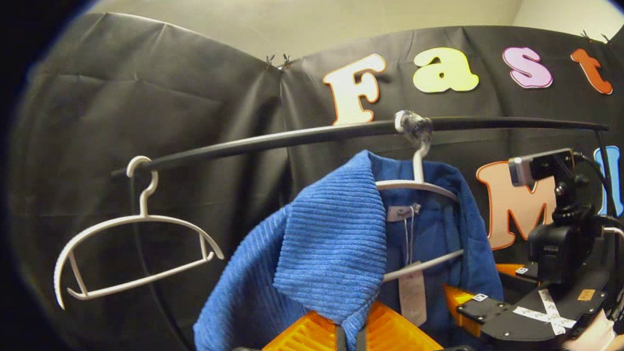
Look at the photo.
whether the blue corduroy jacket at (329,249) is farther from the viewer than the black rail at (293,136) nope
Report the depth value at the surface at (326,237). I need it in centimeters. Looks like 12.1 cm.
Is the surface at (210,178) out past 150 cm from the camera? nope
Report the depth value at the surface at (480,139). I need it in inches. About 21.2 in from the camera.
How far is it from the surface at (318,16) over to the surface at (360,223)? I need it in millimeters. That's roughly 2286 mm.
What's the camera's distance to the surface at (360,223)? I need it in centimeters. About 12.2 cm from the camera.
